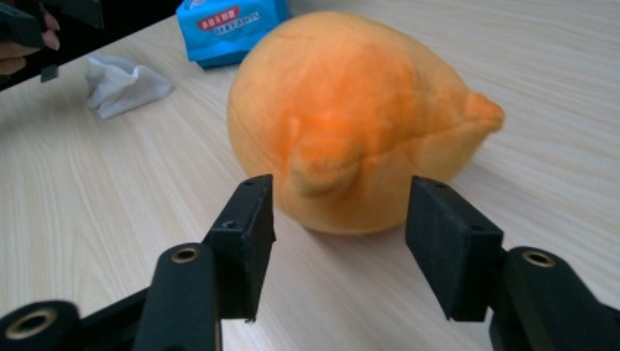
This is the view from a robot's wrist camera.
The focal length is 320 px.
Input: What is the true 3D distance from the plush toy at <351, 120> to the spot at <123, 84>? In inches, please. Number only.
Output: 11.4
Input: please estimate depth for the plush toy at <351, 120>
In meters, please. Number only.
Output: 0.120
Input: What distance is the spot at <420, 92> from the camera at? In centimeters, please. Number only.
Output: 11.9
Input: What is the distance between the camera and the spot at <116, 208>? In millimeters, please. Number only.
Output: 248
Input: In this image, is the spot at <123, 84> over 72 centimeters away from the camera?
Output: No.
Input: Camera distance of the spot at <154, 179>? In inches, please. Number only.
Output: 10.3
